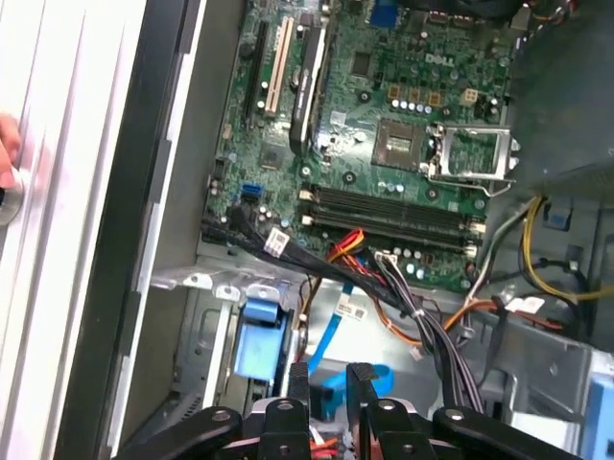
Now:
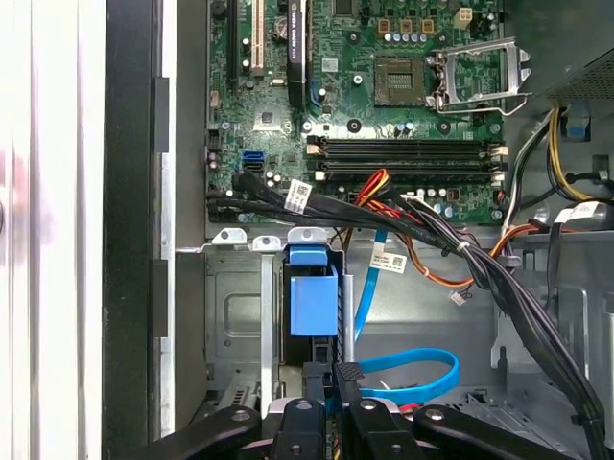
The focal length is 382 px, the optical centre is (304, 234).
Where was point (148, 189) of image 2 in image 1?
[135, 233]
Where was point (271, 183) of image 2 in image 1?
[262, 218]
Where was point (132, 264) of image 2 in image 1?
[111, 293]
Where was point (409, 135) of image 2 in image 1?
[398, 196]
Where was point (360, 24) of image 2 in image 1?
[373, 85]
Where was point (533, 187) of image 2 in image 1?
[506, 264]
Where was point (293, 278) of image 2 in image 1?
[244, 326]
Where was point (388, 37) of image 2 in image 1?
[395, 103]
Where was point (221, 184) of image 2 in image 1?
[218, 209]
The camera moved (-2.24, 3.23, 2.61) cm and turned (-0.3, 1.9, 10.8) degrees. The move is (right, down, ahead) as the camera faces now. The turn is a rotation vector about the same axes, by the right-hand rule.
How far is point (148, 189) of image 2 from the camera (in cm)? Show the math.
In image 1: (135, 233)
Lens distortion: small
With the camera's turn undone = (135, 233) rotated by (0.3, -1.9, -10.8) degrees = (122, 264)
Shift in y = 264 - 189 = 75 px
Pixels from centre = 264 - 234 = 30 px
Depth = (focal length × move down - pixels from centre × move ahead) / shift = (382 × 3.23 - 30 × 2.61) / 75 = (1233.86 - 78.3) / 75 = 1155.56 / 75 = 15.4 cm
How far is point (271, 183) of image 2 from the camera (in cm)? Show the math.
In image 1: (262, 218)
Lens distortion: small
With the camera's turn undone = (262, 218) rotated by (0.3, -1.9, -10.8) degrees = (247, 225)
Shift in y = 225 - 183 = 42 px
Pixels from centre = 225 - 234 = -9 px
Depth = (focal length × move down - pixels from centre × move ahead) / shift = (382 × 3.23 - (-9) × 2.61) / 42 = (1233.86 - (-23.49)) / 42 = 1257.35 / 42 = 29.9 cm
